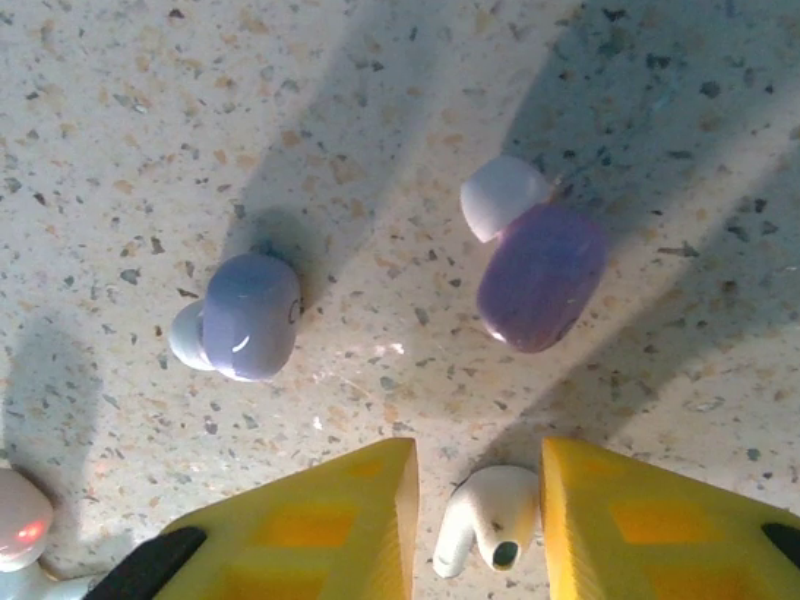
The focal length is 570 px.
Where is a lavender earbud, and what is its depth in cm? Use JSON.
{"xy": [246, 319], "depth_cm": 8.8}
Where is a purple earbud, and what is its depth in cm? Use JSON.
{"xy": [541, 275], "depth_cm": 7.5}
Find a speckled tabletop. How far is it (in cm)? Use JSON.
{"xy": [731, 43], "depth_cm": 7.2}
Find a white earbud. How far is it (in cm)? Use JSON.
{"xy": [490, 521], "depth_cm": 9.5}
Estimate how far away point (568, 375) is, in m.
0.09
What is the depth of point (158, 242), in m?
0.10
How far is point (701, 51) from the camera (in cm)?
7.3
